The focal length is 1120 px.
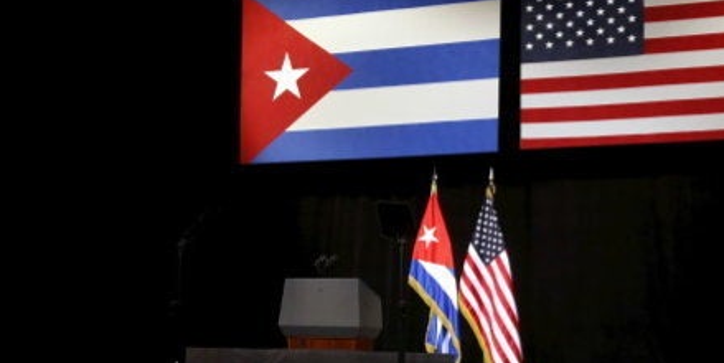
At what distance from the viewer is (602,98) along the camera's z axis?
28.8 ft

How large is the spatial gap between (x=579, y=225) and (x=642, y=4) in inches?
73.4

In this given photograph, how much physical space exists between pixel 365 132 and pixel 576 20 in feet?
6.57

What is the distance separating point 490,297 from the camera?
27.3 feet

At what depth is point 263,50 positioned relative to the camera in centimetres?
1016

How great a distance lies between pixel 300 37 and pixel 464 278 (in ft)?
9.35

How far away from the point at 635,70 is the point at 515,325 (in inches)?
86.7

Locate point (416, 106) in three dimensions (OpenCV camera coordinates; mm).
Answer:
(457, -631, 9427)

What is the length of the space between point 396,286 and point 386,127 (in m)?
1.37

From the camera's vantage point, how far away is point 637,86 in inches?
341

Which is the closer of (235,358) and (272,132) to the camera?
(235,358)

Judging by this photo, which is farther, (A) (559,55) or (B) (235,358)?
(A) (559,55)

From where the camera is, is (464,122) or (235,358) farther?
(464,122)

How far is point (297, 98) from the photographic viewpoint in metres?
9.90

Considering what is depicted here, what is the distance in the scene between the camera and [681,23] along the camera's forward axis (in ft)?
28.2

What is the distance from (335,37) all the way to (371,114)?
81 cm

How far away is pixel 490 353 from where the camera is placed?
8.26 m

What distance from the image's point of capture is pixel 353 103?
9665 mm

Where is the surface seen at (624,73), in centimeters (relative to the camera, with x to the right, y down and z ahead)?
(204, -84, 872)

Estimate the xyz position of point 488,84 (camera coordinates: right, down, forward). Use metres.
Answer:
(1.04, -0.79, 9.19)

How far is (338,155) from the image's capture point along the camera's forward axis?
9669mm
